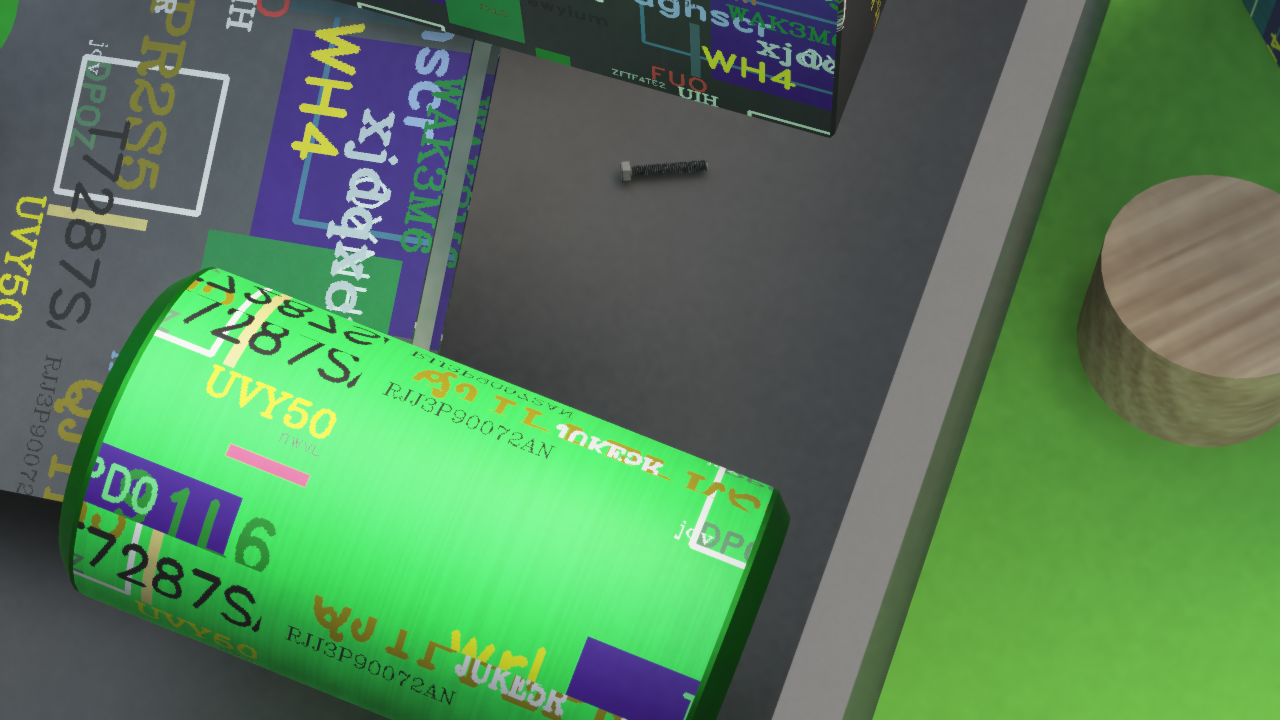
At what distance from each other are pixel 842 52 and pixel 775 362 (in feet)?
0.427

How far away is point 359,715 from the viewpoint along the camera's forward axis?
50.0 centimetres

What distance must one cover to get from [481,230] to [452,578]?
0.588ft

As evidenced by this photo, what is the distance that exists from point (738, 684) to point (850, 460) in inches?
2.44

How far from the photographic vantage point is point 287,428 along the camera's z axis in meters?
0.405

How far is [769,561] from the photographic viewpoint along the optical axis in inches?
16.13

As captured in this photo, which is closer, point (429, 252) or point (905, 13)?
point (429, 252)

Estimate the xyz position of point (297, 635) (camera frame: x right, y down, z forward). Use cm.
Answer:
(-6.1, 4.9, 41.0)

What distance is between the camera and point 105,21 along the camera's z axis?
1.625 feet

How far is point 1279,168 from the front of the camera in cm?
58.4

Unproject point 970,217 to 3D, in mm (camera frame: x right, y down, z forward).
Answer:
(52, -23, 367)

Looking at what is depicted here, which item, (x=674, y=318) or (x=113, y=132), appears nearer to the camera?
(x=113, y=132)

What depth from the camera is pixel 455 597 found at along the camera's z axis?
15.79 inches

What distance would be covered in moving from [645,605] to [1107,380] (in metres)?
0.182

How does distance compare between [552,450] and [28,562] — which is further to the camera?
[28,562]

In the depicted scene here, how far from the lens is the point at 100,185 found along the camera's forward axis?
1.609 ft

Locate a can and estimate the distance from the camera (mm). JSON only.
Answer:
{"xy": [406, 522], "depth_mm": 402}

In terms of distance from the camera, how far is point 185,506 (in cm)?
40.4
